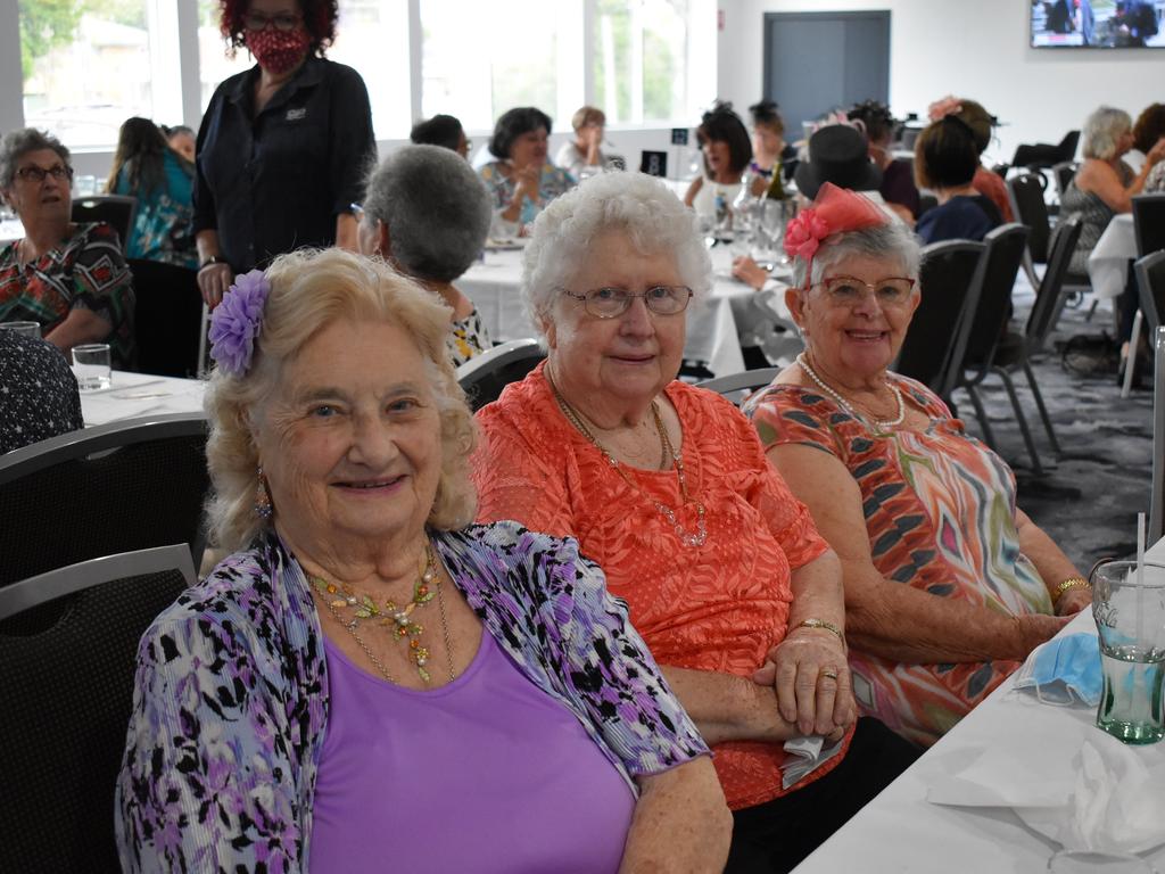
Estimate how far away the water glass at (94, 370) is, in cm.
310.5
